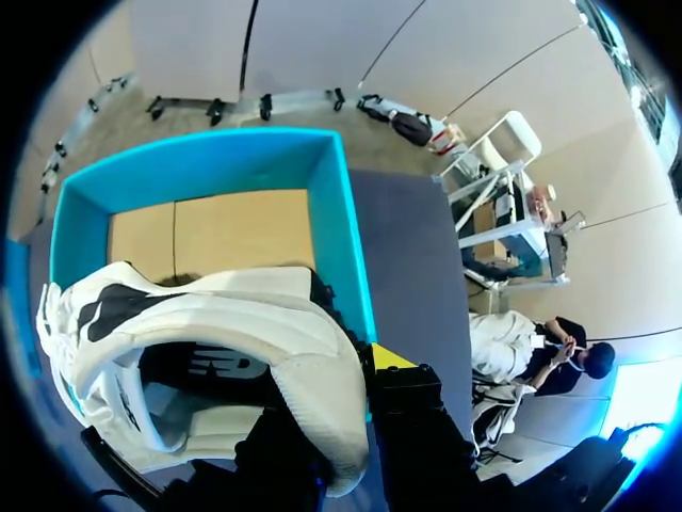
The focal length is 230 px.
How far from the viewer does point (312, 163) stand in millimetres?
263

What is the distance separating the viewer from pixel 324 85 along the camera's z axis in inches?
46.11

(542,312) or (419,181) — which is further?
(542,312)

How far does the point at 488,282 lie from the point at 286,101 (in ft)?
6.434

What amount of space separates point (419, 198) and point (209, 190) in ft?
1.250

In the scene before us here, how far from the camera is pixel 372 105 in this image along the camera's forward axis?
1.433 m

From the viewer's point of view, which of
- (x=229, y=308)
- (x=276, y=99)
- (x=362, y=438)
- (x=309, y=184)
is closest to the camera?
(x=362, y=438)

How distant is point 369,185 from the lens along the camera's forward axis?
39.4cm

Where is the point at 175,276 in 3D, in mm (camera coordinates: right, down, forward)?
(-249, 20, 236)

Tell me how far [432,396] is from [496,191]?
129.9cm

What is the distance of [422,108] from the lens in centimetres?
151.4

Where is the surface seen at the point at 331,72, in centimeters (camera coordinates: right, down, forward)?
(-15.3, -121.2, 104.4)

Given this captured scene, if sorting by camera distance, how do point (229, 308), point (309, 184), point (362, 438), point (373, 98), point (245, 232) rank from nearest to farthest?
point (362, 438) < point (229, 308) < point (245, 232) < point (309, 184) < point (373, 98)

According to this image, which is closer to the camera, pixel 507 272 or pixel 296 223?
pixel 296 223

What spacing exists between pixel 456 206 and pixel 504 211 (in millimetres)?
620

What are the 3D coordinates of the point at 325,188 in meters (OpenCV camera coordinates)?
(-0.036, -0.087, 0.252)

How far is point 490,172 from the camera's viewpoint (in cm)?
183.1

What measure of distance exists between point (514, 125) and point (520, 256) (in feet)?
3.736

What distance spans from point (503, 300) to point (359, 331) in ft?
6.090

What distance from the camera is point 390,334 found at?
14.24 inches

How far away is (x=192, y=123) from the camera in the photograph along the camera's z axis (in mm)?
904

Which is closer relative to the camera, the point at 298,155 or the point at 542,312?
the point at 298,155

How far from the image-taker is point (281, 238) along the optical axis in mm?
309
